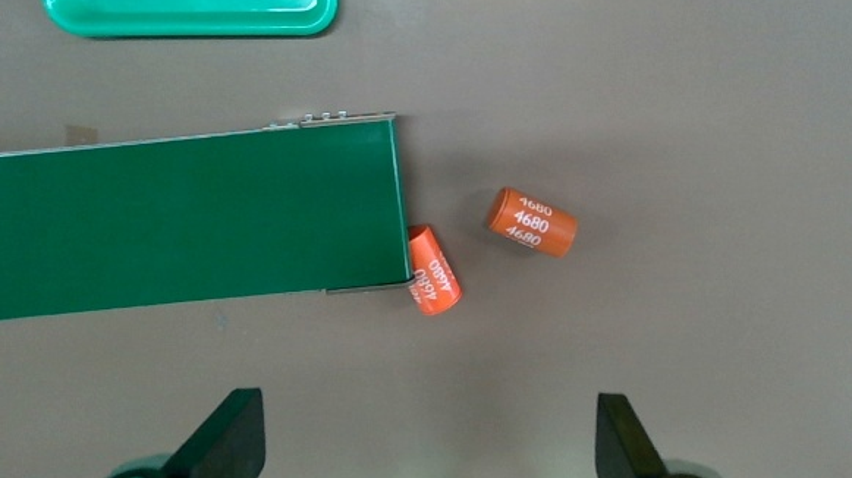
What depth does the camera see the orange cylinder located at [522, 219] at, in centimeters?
54.7 cm.

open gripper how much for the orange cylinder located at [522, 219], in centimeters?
4.4 cm.

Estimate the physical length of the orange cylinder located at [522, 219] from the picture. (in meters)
0.086 m.

